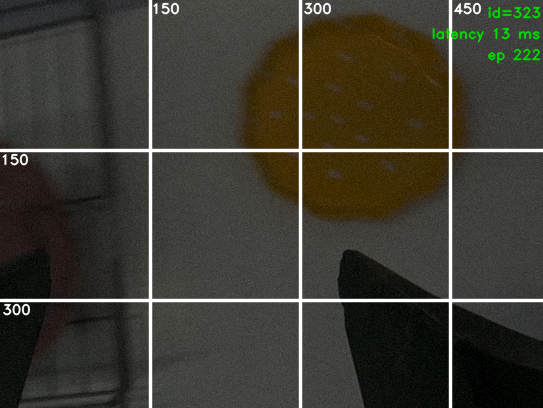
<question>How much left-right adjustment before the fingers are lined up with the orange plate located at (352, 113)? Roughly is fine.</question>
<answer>14 cm to the right to line up with the orange plate located at (352, 113).</answer>
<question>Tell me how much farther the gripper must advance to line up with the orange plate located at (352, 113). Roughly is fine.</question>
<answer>29 cm or so.</answer>
